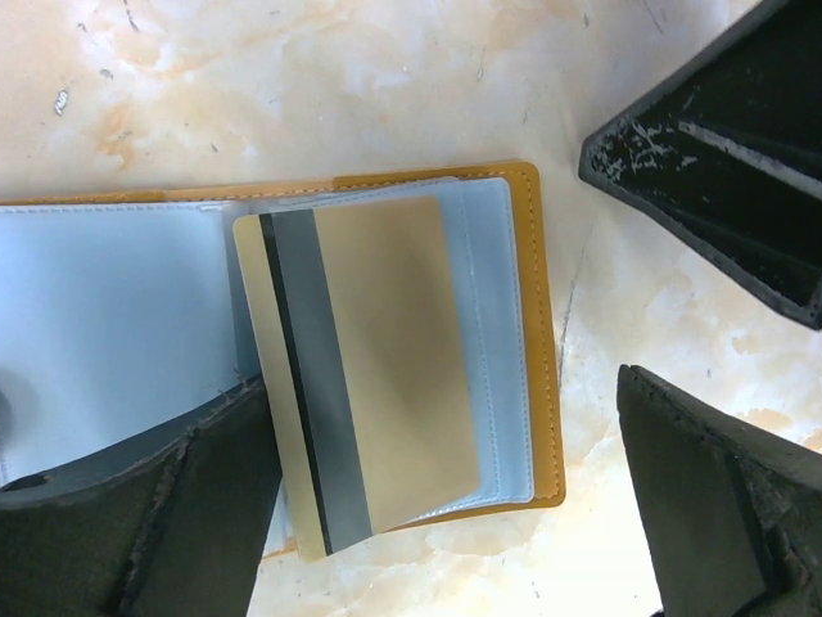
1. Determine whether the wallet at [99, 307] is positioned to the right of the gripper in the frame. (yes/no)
No
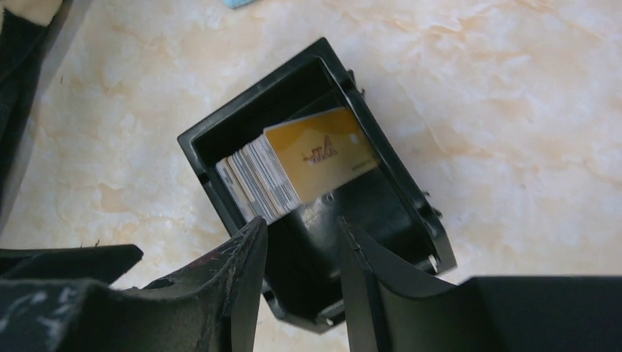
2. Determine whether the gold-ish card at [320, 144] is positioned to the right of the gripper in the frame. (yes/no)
Yes
